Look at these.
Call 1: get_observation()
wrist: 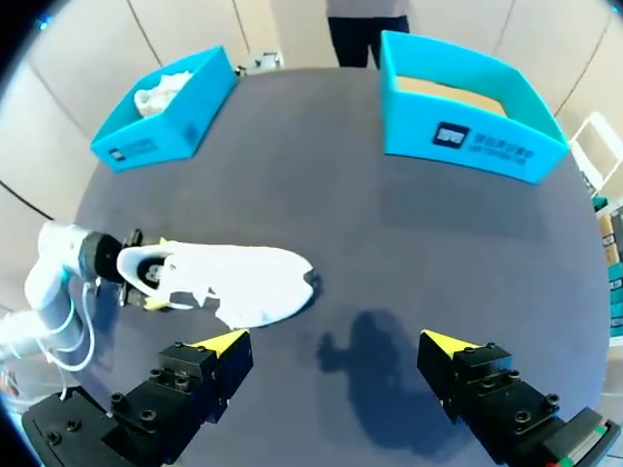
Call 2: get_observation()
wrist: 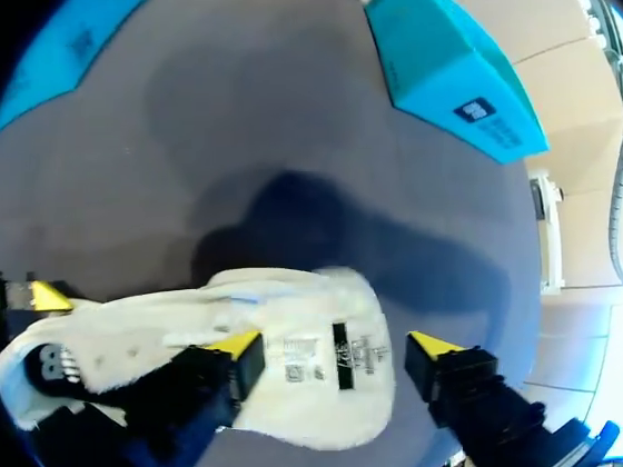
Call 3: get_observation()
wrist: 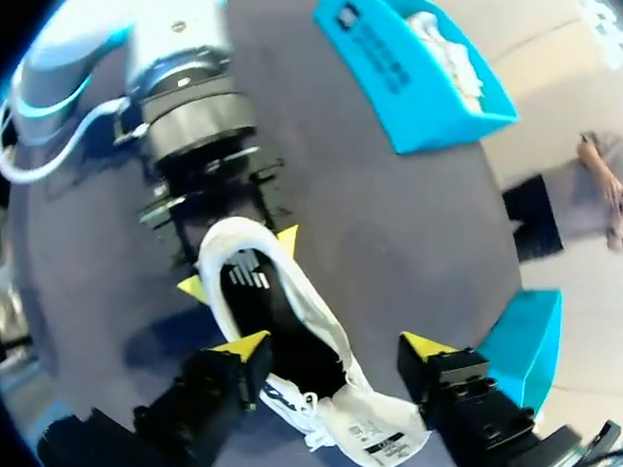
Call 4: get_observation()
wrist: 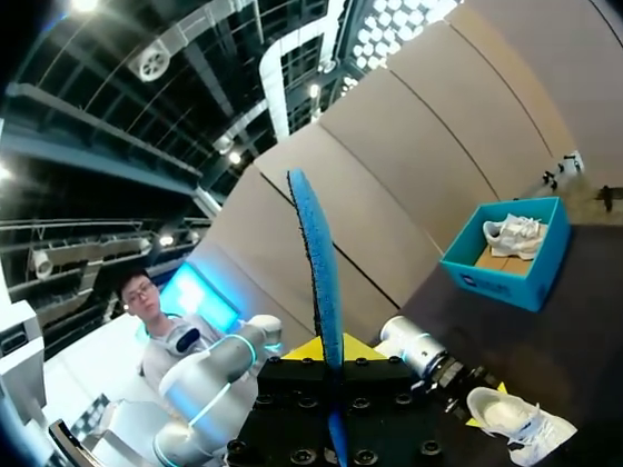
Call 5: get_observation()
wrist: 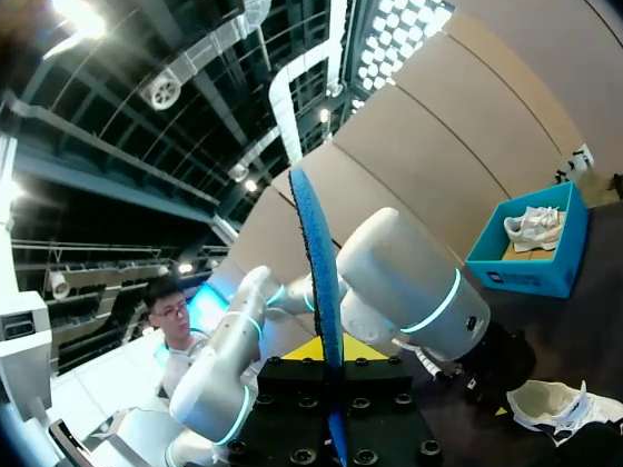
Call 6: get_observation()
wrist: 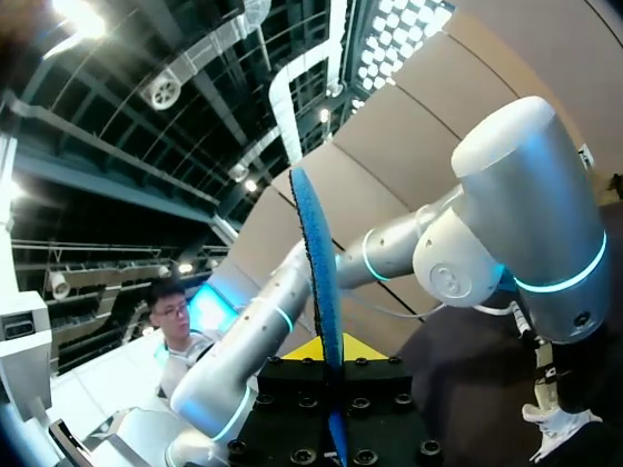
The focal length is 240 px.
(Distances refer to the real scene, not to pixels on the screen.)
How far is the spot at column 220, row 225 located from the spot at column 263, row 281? 6785 millimeters.
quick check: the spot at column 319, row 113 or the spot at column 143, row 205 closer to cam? The spot at column 143, row 205.
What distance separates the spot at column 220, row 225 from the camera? 8040 millimeters.
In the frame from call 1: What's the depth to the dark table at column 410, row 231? 334 millimeters.
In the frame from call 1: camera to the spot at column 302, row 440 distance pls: 238 millimeters.
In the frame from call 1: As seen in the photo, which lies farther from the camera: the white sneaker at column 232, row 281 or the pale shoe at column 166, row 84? The pale shoe.
